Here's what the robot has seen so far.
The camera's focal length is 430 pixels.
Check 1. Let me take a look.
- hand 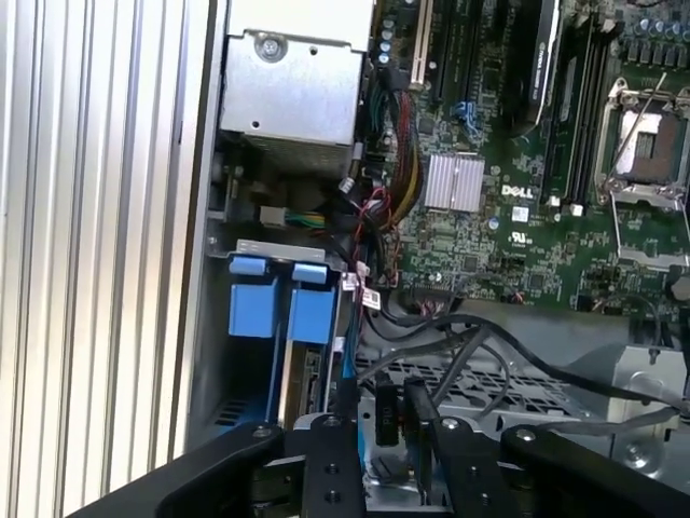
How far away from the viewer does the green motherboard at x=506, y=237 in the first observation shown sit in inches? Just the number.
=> 13.9
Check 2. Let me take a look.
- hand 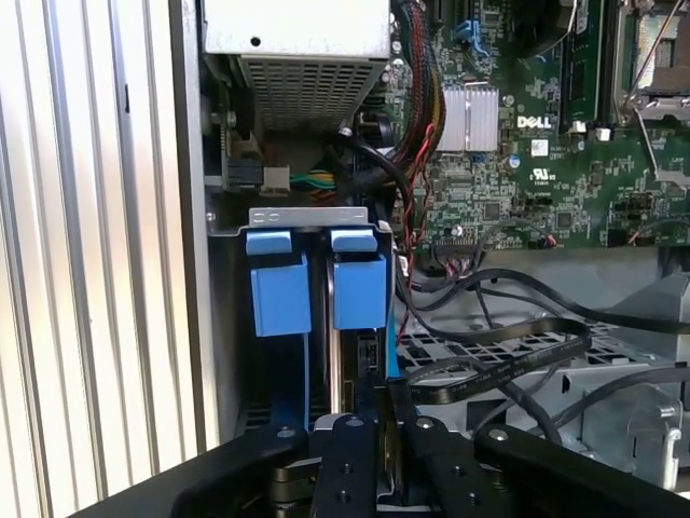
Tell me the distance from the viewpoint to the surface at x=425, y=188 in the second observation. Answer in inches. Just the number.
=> 11.8
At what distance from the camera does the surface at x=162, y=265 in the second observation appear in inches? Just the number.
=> 11.8
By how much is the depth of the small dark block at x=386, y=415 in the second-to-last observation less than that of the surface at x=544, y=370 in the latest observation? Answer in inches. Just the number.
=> 4.3
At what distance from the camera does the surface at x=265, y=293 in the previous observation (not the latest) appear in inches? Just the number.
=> 8.4
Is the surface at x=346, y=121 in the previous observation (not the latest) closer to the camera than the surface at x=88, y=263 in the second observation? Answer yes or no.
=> yes
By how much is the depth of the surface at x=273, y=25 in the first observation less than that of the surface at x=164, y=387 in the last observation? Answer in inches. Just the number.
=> 4.5
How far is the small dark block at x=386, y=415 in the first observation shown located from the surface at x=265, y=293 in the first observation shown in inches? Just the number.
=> 3.9
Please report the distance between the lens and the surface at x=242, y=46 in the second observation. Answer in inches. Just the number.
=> 5.5
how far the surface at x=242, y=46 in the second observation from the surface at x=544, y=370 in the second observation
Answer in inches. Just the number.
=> 8.9
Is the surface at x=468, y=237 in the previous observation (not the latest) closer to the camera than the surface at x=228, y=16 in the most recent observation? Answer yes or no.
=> no
